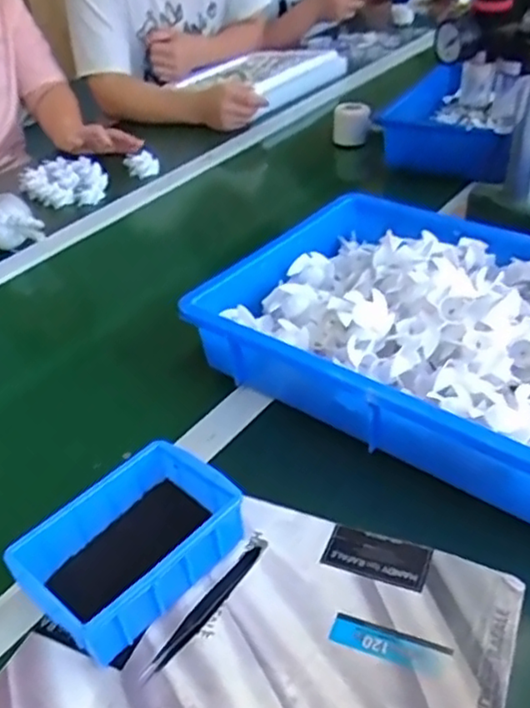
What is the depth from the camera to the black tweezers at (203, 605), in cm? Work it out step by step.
Edges: (264, 540), (143, 682)
Actual size across the line of sight: about 12.7 cm
Apparent size = sqrt((264 - 143)^2 + (682 - 540)^2) = 187 px
Focal length: about 670 px
Depth = focal length * actual size / apparent size = 670 * 12.7 / 187 = 45.5 cm
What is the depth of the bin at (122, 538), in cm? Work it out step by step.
Edges: (51, 620), (213, 467)
Actual size across the line of sight: about 15.5 cm
Apparent size = sqrt((213 - 51)^2 + (620 - 467)^2) = 223 px
Depth = focal length * actual size / apparent size = 670 * 15.5 / 223 = 46.6 cm
